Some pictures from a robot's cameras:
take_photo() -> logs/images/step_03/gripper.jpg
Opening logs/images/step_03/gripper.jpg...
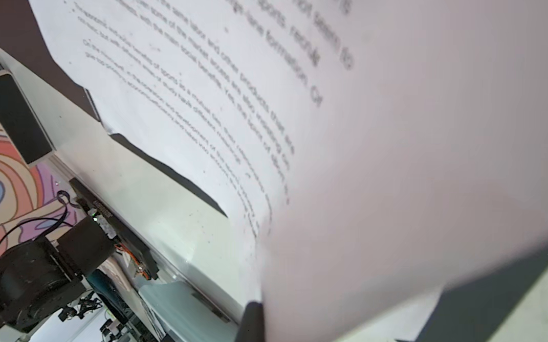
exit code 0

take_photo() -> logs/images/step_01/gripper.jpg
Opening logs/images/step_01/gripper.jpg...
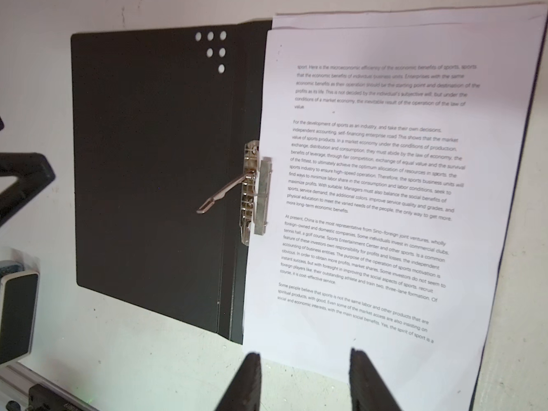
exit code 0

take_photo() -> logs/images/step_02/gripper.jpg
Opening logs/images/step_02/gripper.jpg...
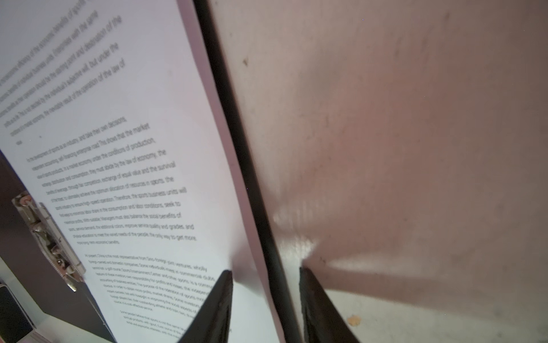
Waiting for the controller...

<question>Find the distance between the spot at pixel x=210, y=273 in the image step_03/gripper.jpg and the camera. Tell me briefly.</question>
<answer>Depth: 0.302 meters.</answer>
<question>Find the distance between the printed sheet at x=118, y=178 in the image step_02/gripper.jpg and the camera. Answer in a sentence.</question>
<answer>The printed sheet at x=118, y=178 in the image step_02/gripper.jpg sits about 0.109 meters away.</answer>
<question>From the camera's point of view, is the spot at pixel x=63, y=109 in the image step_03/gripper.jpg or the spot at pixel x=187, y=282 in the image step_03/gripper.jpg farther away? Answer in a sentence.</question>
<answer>The spot at pixel x=187, y=282 in the image step_03/gripper.jpg, it's more distant.</answer>
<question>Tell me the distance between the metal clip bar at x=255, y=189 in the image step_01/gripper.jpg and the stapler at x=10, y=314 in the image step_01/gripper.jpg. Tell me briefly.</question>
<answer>Around 0.420 meters.</answer>
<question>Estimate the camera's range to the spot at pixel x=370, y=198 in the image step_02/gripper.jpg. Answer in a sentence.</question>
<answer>It's about 0.073 meters away.</answer>
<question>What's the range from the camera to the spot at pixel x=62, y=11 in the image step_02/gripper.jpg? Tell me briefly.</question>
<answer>0.083 meters, roughly.</answer>
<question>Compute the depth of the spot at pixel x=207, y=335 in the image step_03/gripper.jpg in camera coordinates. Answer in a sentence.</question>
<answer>The depth is 0.316 meters.</answer>
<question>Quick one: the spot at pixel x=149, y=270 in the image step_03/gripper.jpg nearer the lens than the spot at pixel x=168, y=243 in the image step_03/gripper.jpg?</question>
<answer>no</answer>
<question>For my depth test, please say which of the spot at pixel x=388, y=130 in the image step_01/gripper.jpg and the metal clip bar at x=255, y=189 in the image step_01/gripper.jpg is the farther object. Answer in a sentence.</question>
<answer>It's the metal clip bar at x=255, y=189 in the image step_01/gripper.jpg.</answer>
